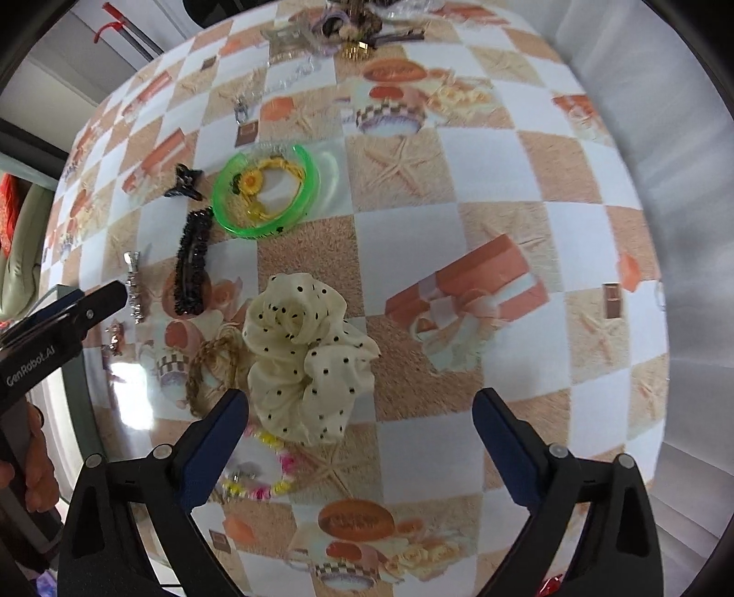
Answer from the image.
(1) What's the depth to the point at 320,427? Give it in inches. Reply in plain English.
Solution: Somewhere near 5.4 inches.
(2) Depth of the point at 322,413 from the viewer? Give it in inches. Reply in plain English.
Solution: That's 5.1 inches.
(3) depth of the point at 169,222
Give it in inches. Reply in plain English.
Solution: About 7.4 inches.
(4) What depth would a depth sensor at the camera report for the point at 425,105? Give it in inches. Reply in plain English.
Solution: Depth: 6.6 inches.
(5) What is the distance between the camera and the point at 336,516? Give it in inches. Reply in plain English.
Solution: Depth: 6.3 inches.
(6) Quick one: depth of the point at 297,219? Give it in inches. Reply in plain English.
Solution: Maybe 6.7 inches.
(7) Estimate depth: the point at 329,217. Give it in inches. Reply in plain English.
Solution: Looks like 6.8 inches.
